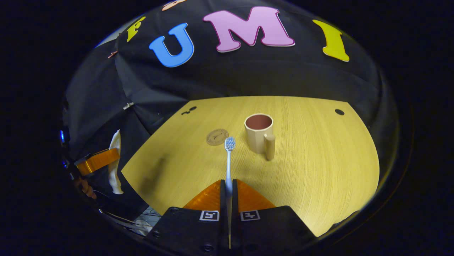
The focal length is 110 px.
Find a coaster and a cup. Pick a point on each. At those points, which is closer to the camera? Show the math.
Coaster: pixel (216, 137), depth ≈ 42.6 cm
Cup: pixel (258, 133), depth ≈ 26.5 cm
Comparison: 26.5 < 42.6
Answer: cup
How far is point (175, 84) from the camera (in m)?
0.669
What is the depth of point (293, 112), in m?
0.419
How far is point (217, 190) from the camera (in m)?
0.107
